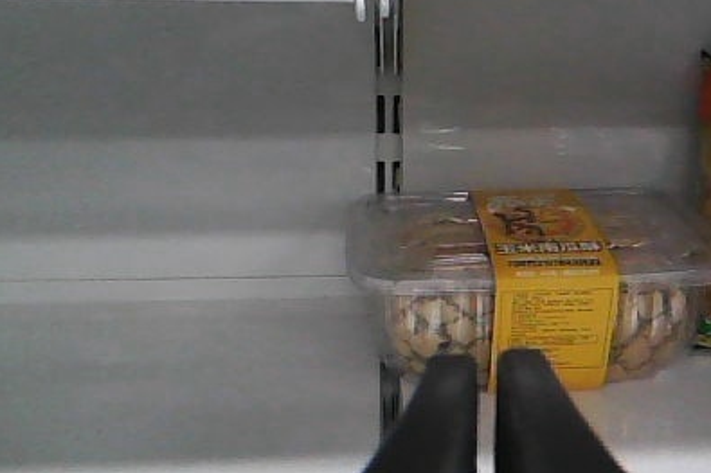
> Figure out whether the yellow label at pixel <557, 270> lies left or right of the hand.
Right
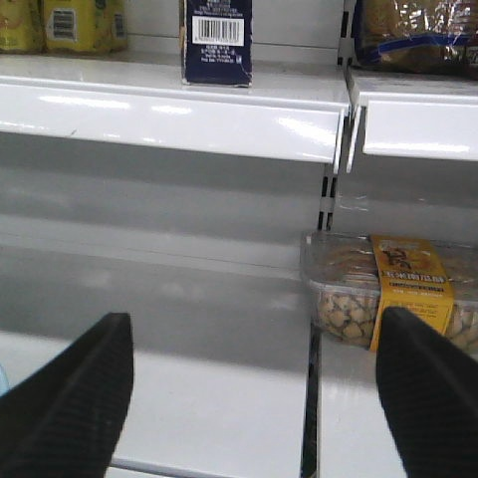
> Figure out whether the yellow label at pixel <412, 278> lies left or right of the hand.
Right
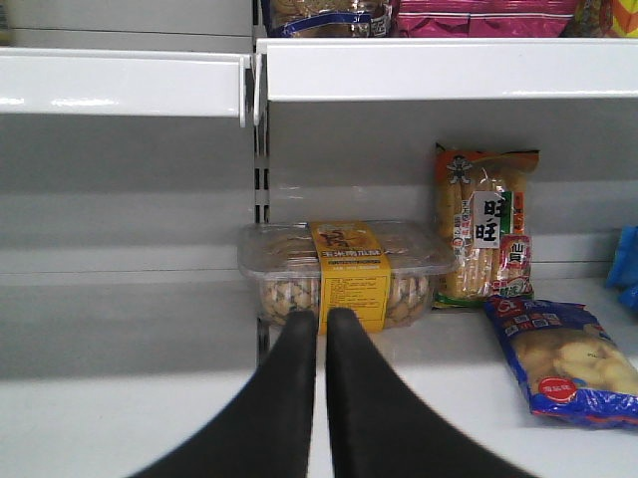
> Figure out whether the yellow label at pixel <355, 266> lies left or right of the hand.
Right
